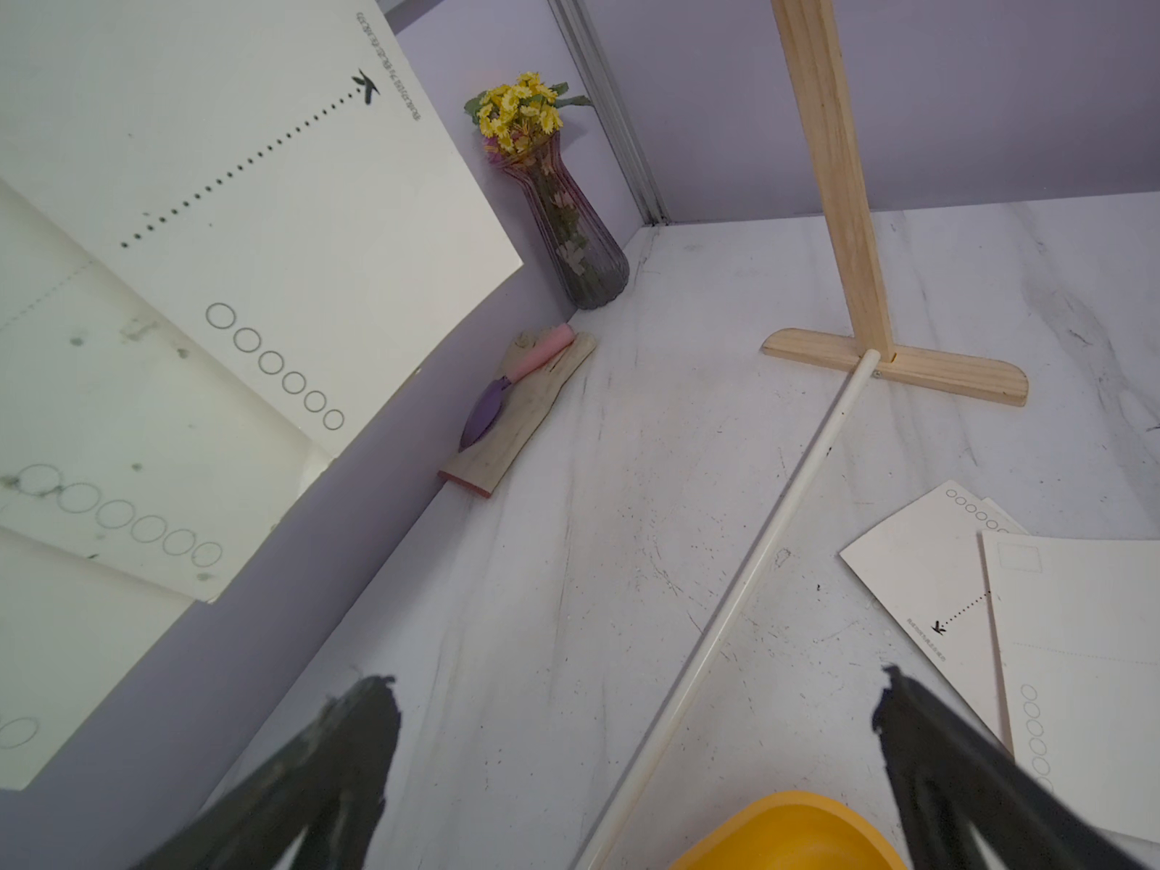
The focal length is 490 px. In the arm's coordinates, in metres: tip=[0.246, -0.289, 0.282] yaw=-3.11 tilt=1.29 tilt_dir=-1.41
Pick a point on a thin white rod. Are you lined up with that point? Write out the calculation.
Thin white rod: at (615, 817)
Spot straight below the gripper: (832, 851)
Error right in the picture ≈ -0.130 m
Error up in the picture ≈ 0.024 m
Picture right, in the arm's axes = (cos(yaw), sin(yaw)) = (cos(-3.11), sin(-3.11)) = (-1.000, -0.032)
Picture up, in the arm's axes = (-sin(yaw), cos(yaw)) = (0.032, -1.000)
Move = error right × picture right + error up × picture up = -0.130 × (-1.000, -0.032) + 0.024 × (0.032, -1.000) = (0.131, -0.020) m
Goal = tip + move = (0.246, -0.289) + (0.131, -0.020) = (0.377, -0.309) m
Distance to move = √(0.131² + (-0.020)²) = 0.133 m
Lined up (within 0.02 m)? 0.133 ≥ 0.02, so no
